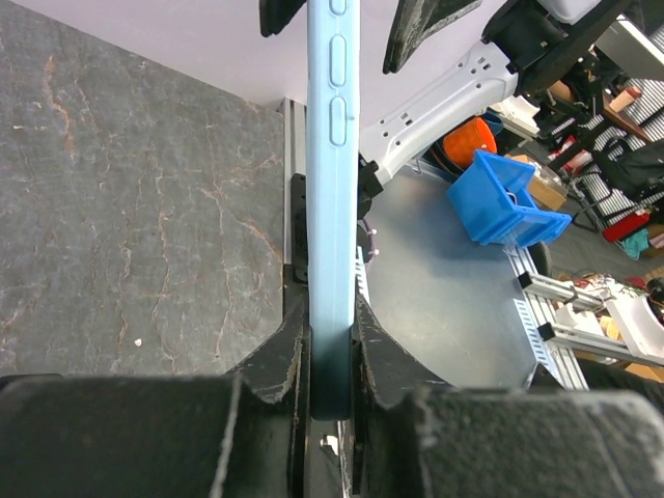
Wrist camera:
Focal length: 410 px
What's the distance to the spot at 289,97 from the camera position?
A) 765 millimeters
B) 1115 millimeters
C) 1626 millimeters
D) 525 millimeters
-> A)
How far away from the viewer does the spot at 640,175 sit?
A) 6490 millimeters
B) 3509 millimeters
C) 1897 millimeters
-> B)
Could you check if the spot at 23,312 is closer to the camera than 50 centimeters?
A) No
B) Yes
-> B)
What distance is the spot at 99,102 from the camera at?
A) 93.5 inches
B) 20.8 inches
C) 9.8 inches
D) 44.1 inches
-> B)
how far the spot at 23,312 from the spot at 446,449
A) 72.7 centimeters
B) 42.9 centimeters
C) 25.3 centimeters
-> B)
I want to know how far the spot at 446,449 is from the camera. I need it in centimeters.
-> 3.2 centimeters.
